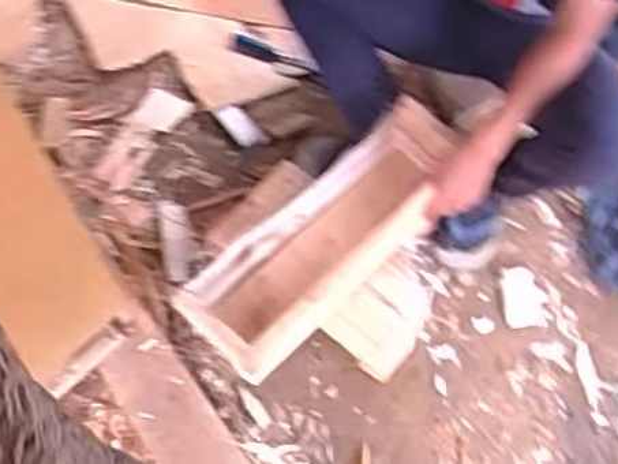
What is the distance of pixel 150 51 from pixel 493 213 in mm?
843

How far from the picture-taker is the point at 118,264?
1483mm

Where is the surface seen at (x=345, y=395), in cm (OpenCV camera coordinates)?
(6.7, 29.8, 141.0)

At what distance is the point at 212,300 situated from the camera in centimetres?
128.2

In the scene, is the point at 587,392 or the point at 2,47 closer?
the point at 587,392

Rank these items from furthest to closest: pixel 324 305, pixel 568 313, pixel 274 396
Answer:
pixel 568 313 > pixel 274 396 > pixel 324 305

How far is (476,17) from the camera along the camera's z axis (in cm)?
141.3

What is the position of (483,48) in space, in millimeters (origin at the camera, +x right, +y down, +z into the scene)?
(323, -339, 1429)

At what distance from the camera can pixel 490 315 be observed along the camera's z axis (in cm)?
151.2

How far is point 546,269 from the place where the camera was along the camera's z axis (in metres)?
1.549

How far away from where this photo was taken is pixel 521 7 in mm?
1385

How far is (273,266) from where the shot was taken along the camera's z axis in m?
1.333

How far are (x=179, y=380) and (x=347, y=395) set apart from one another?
0.307 m

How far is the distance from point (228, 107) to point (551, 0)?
0.695 meters

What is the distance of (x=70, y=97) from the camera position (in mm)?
1698

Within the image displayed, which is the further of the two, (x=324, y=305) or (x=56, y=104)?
(x=56, y=104)

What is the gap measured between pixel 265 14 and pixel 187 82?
0.281m

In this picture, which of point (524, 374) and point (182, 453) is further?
point (524, 374)

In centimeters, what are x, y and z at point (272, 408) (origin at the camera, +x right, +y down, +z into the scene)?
(-6.6, 31.6, 137.7)

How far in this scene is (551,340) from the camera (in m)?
1.503

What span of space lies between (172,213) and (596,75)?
0.845 meters

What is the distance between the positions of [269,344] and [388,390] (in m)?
0.331

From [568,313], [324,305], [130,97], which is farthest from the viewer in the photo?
[130,97]
